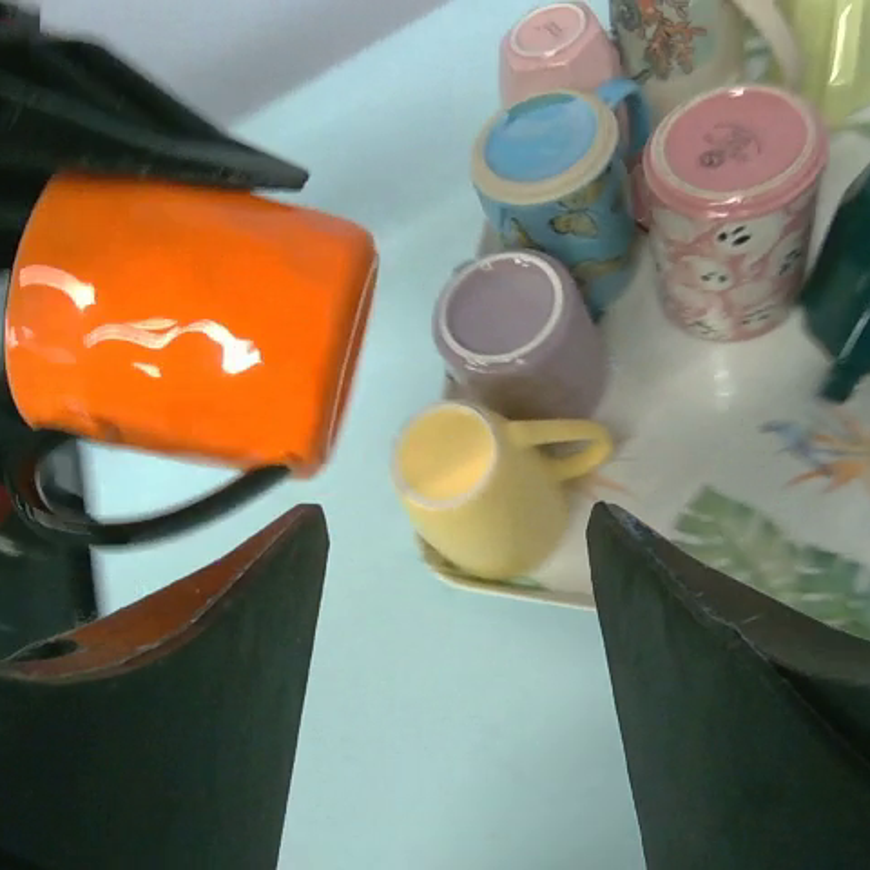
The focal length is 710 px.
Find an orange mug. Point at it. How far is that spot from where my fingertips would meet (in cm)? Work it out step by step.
Where the fingertips would meet: at (455, 520), depth ~ 14.9 cm
Orange mug: at (185, 321), depth ~ 18.3 cm
Forward = object depth - fingertip depth = 18.3 - 14.9 = 3.4 cm
Right of the fingertips ~ -7.0 cm
Down from the fingertips ~ -4.7 cm
Total distance = sqrt(forward**2 + right**2 + down**2) = sqrt(3.4**2 + (-7.0)**2 + (-4.7)**2) = 9.1 cm
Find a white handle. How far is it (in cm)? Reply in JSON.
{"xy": [785, 44], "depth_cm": 42.4}
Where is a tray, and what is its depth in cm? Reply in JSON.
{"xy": [865, 535], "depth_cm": 36.2}
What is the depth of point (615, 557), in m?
0.125
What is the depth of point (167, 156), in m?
0.191
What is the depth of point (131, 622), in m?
0.086
